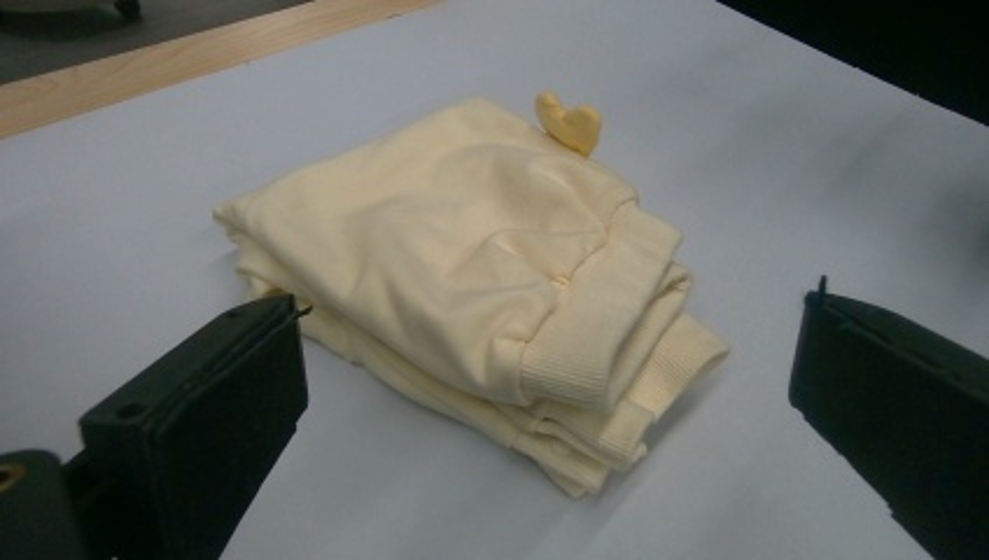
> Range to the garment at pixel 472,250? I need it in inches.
Roughly 8.4 in from the viewpoint.
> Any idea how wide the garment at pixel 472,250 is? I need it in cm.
It measures about 19.7 cm.
